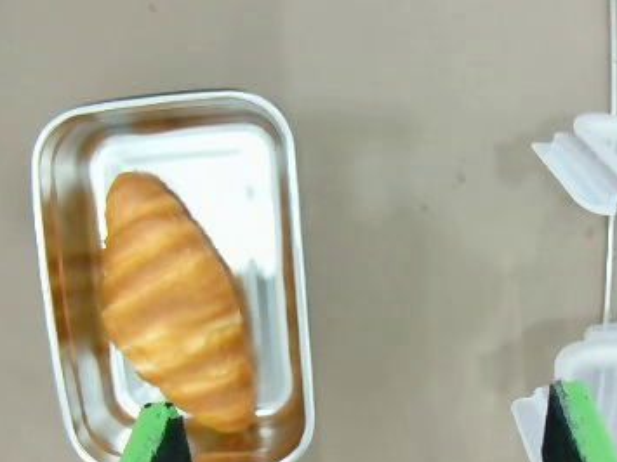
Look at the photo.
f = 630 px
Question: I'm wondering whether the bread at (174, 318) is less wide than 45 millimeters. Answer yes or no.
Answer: no

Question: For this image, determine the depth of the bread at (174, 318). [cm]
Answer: 29.6 centimeters

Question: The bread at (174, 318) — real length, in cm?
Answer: 14.0 centimeters

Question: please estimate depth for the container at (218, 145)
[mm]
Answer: 327 millimeters

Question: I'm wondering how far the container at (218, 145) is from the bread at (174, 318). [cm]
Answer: 9.6 centimeters

